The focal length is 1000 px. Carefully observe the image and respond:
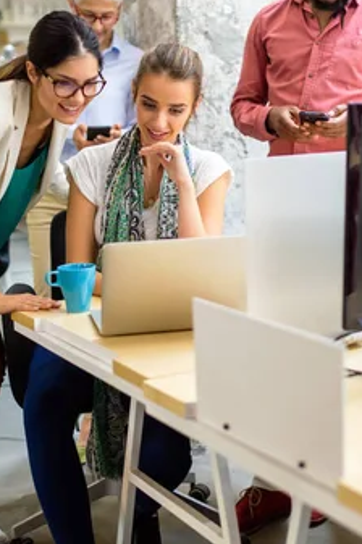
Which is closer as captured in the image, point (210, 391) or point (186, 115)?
point (210, 391)

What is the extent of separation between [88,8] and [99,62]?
3.13 ft

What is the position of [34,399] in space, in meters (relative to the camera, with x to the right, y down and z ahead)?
(-0.29, 0.25, 1.97)

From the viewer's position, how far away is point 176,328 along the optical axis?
1.74 meters

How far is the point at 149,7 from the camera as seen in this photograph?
3.15 metres

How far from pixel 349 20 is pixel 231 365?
1388 millimetres

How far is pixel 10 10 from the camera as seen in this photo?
11403 mm

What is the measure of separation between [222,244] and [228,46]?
62.1 inches

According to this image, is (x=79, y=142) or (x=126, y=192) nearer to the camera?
(x=126, y=192)

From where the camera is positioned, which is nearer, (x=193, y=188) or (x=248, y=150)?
(x=193, y=188)

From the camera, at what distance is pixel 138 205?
207 centimetres

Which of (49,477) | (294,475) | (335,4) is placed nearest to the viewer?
(294,475)

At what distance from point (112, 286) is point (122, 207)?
1.47ft

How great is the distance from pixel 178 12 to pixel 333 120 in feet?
3.67

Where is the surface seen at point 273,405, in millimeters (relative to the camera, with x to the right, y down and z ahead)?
(110, 159, 1185)

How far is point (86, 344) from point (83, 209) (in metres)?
0.49

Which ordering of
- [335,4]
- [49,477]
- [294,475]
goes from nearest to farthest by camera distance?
1. [294,475]
2. [49,477]
3. [335,4]

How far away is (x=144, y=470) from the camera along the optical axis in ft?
7.10

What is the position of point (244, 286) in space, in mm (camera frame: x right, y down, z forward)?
(109, 25, 1713)

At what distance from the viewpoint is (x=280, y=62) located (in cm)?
249

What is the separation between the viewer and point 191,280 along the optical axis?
169 cm

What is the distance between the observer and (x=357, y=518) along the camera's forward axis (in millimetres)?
1081

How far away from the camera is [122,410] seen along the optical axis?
2180 millimetres
